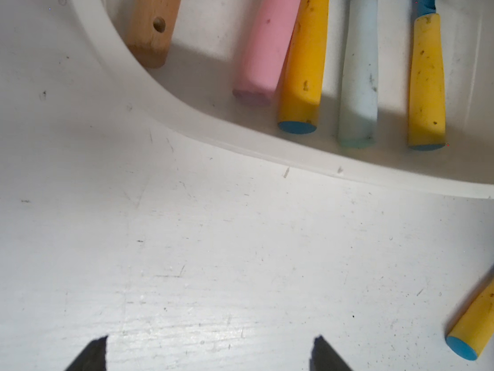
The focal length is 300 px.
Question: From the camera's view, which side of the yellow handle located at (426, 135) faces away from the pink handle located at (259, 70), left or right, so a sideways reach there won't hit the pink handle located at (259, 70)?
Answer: Right.

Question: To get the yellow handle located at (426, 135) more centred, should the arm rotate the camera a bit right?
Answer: Yes.

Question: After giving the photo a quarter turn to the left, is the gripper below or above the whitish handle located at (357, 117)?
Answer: Below.

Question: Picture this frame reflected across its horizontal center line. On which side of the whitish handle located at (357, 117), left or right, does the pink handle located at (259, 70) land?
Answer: Left.

